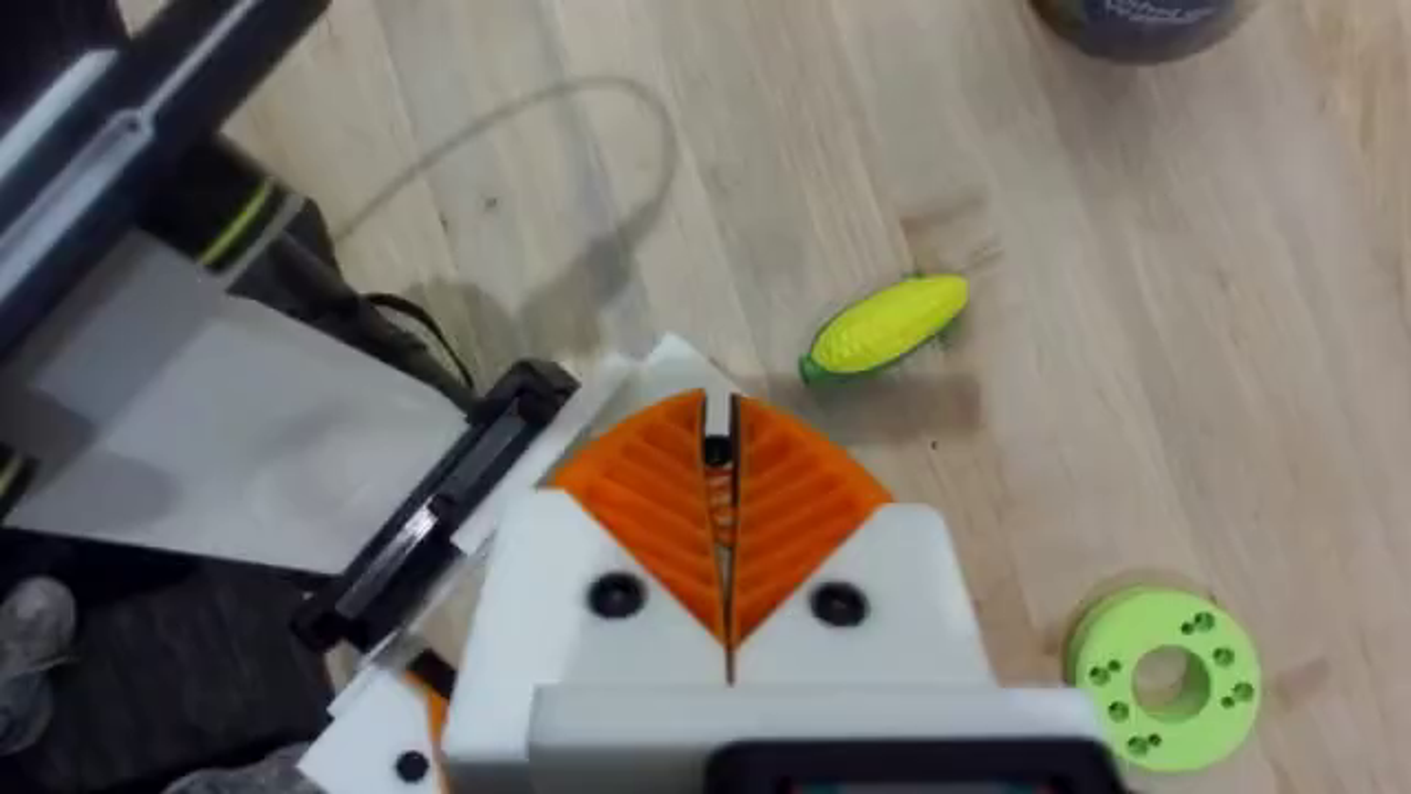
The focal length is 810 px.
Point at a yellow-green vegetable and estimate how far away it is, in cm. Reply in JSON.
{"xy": [885, 327], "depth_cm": 38.9}
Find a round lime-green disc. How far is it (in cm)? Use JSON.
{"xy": [1173, 737], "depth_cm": 39.2}
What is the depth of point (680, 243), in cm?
42.2
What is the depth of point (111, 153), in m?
0.117
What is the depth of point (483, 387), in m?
0.423
